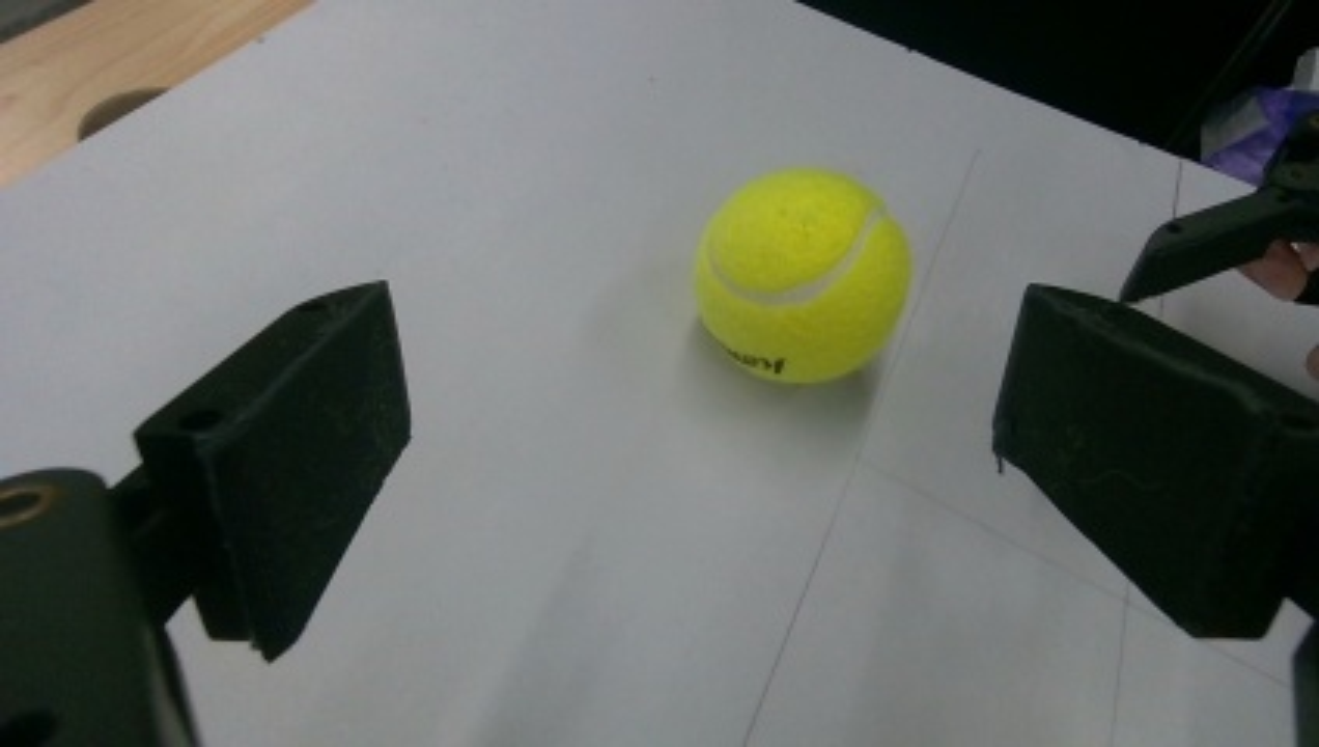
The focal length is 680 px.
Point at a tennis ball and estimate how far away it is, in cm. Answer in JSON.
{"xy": [804, 256], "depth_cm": 18.4}
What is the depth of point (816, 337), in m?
0.191
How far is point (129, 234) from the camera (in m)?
0.225
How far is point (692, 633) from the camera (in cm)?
18.3
